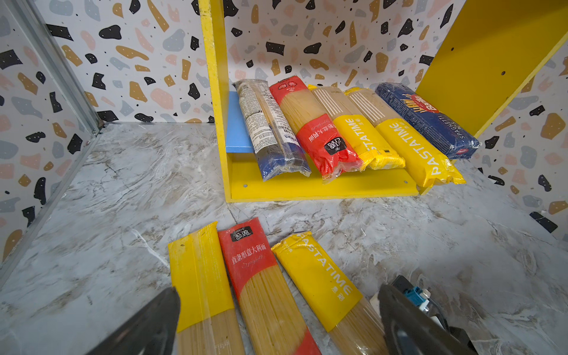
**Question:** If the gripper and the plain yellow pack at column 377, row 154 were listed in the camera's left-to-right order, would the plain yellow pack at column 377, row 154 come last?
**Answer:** yes

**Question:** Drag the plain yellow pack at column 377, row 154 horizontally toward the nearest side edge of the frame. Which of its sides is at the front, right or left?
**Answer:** right

